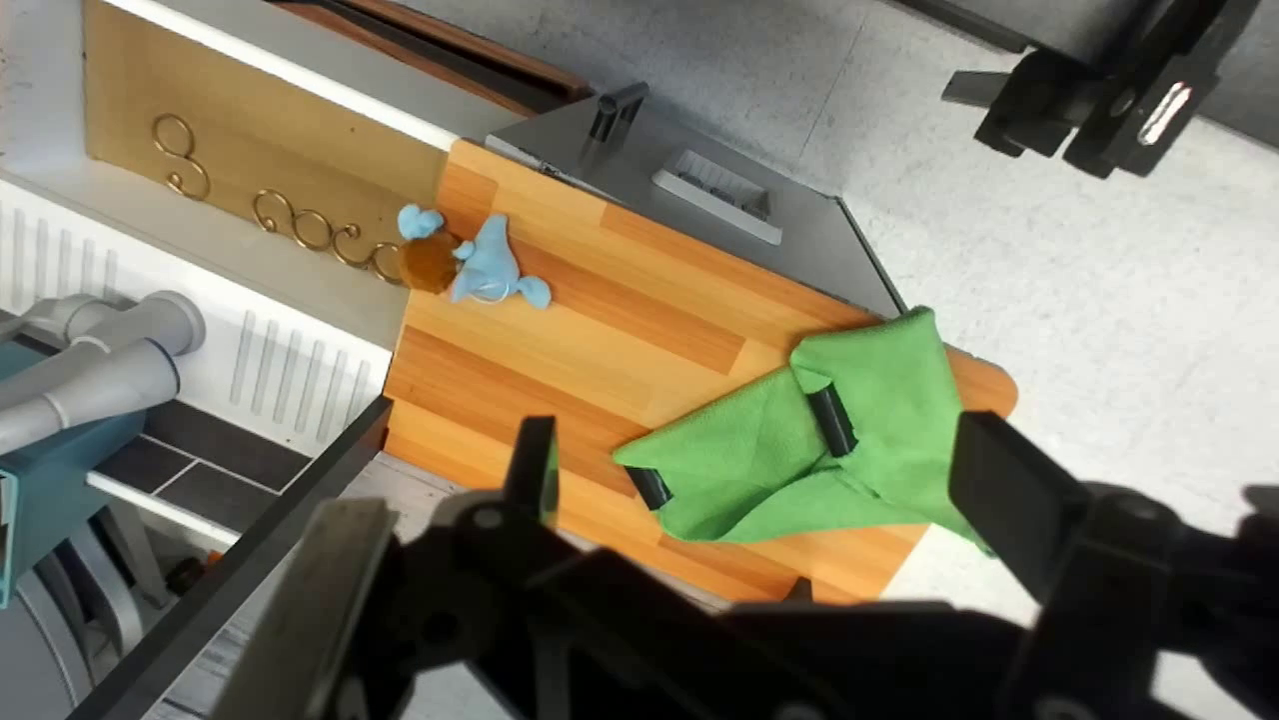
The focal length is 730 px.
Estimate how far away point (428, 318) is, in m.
0.523
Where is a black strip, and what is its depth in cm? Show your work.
Pixel: (823, 401)
Edge pixels: (820, 390), (846, 453)
Size in the image = sqrt((846 - 820)^2 + (453 - 390)^2) = 68 px
Real size: about 4.7 cm
Distance from the camera = focal length * real size / size in the image = 730 * 4.7 / 68 = 50.5 cm
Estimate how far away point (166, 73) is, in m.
0.575
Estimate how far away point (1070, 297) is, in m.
1.072
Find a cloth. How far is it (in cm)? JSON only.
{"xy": [761, 486], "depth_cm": 52.4}
